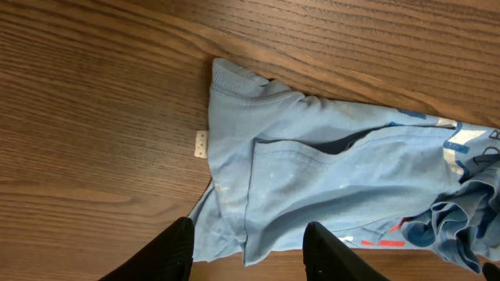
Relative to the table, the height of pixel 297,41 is 0.0 centimetres.
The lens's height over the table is 19.1 centimetres.
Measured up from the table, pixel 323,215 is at 2.0 centimetres.
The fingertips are 12.5 centimetres off the table.
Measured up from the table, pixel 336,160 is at 1.6 centimetres.
